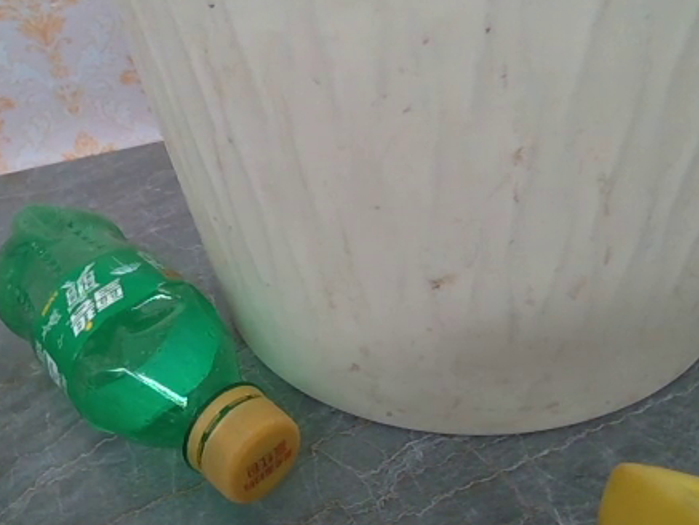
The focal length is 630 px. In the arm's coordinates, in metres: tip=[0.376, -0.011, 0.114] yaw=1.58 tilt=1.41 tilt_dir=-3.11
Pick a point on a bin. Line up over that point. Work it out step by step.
Bin: pixel (472, 152)
Spot straight below the gripper: below the image
Error right in the image ≈ 0.045 m
Error up in the image ≈ 0.072 m
Image right, in the arm's axes = (cos(yaw), sin(yaw)) = (cos(1.58), sin(1.58)) = (-0.009, 1.000)
Image up, in the arm's axes = (-sin(yaw), cos(yaw)) = (-1.000, -0.009)
Move = error right * image right + error up * image up = 0.045 * (-0.009, 1.000) + 0.072 * (-1.000, -0.009) = (-0.072, 0.044) m
Target = tip + move = (0.376, -0.011) + (-0.072, 0.044) = (0.304, 0.033) m
Distance to move = sqrt((-0.072)^2 + 0.044^2) = 0.084 m
Lined up already (within 0.02 m)? 0.084 >= 0.02, so no
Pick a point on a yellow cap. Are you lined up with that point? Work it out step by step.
Yellow cap: pixel (250, 448)
Spot straight below the gripper: below the image
Error right in the image ≈ -0.021 m
Error up in the image ≈ 0.058 m
Image right, in the arm's axes = (cos(yaw), sin(yaw)) = (cos(1.58), sin(1.58)) = (-0.009, 1.000)
Image up, in the arm's axes = (-sin(yaw), cos(yaw)) = (-1.000, -0.009)
Move = error right * image right + error up * image up = -0.021 * (-0.009, 1.000) + 0.058 * (-1.000, -0.009) = (-0.058, -0.022) m
Target = tip + move = (0.376, -0.011) + (-0.058, -0.022) = (0.318, -0.033) m
Distance to move = sqrt((-0.058)^2 + (-0.022)^2) = 0.062 m
Lined up (within 0.02 m)? 0.062 >= 0.02, so no
